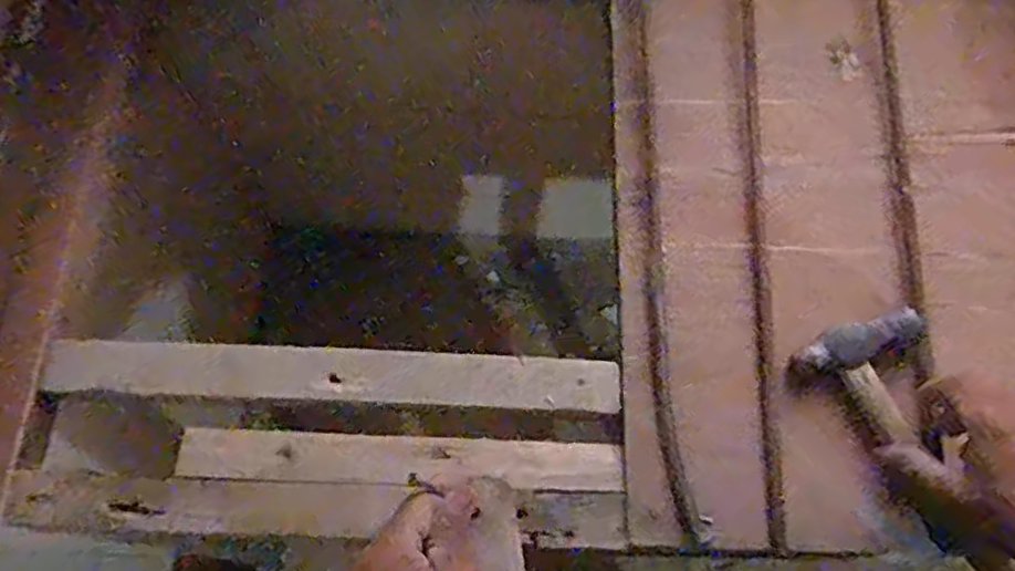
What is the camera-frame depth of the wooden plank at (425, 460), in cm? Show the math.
Edges: (179, 451), (621, 468)
True size parallel to the image plane ≈ 32.4 cm
Size in pixels = √((621 - 179)² + (468 - 451)²) = 442 px
Focal length ≈ 730 px
Depth = focal length · true size / size in pixels = 730 · 32.4 / 442 = 53.5 cm
